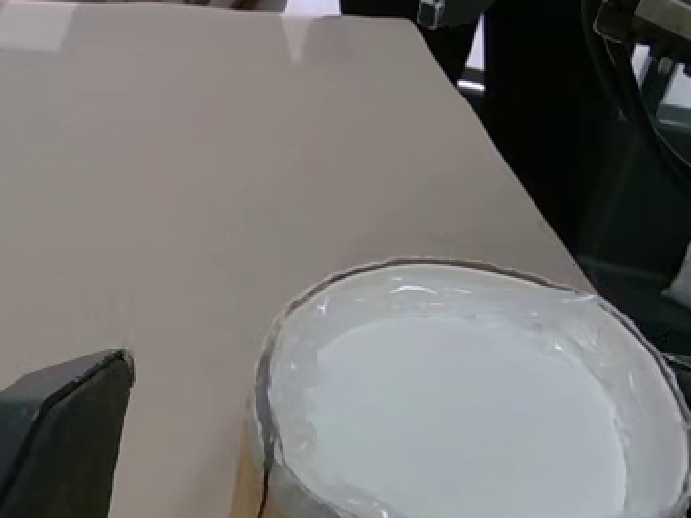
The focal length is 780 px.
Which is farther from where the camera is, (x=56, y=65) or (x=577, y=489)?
(x=56, y=65)

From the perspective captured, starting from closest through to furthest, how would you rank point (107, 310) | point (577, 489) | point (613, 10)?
1. point (577, 489)
2. point (613, 10)
3. point (107, 310)

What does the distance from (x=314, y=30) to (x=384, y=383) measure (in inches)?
24.83

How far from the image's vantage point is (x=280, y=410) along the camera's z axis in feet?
0.279

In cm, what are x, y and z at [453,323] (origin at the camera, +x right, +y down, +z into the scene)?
(1.4, 0.9, 10.3)

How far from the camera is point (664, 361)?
0.101 meters

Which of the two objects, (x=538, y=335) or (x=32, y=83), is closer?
(x=538, y=335)

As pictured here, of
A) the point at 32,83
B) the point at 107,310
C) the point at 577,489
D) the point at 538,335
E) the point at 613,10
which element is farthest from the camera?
the point at 32,83

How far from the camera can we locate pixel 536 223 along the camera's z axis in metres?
0.448

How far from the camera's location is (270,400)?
8.6cm

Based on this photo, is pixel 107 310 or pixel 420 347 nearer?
pixel 420 347

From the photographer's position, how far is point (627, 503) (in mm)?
77

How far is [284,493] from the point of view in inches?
2.98

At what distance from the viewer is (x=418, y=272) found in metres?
0.109

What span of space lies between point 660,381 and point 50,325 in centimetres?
27.9

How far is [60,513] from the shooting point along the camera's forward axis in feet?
0.244

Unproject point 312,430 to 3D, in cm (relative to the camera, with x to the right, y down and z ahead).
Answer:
(-0.4, 1.9, 8.4)

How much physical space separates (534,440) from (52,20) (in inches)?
24.53

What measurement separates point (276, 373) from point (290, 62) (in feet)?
1.767

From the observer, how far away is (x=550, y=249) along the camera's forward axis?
0.427 m

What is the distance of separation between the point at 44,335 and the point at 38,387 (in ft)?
0.818

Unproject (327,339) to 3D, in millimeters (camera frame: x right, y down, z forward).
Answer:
(-2, 10, 98)

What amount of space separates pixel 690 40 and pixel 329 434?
0.145 m
